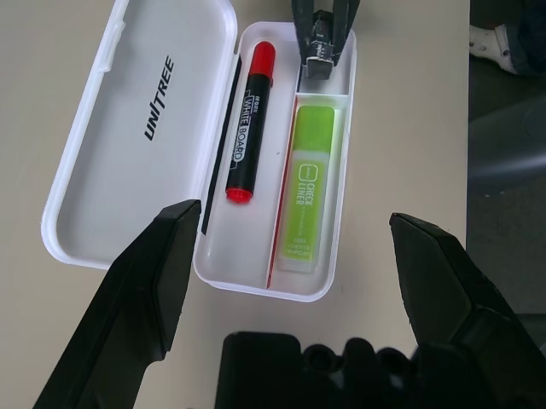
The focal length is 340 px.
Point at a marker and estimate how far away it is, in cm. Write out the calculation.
Position in the image: (241, 178)
Edges: (239, 120), (263, 124)
Apparent size = √((263 − 239)² + (124 − 120)²) = 24 px
Physical size ≈ 1.6 cm
Distance from the camera = focal length × physical size ÷ apparent size = 340 × 1.6 ÷ 24 = 22.7 cm
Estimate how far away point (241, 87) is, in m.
0.25
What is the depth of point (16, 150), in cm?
27.0
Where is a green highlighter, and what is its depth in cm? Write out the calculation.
Position in the image: (311, 145)
Edges: (295, 271), (315, 106)
Apparent size = √((315 − 295)² + (271 − 106)²) = 166 px
Physical size ≈ 11.3 cm
Distance from the camera = focal length × physical size ÷ apparent size = 340 × 11.3 ÷ 166 = 23.1 cm
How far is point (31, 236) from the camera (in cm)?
24.3
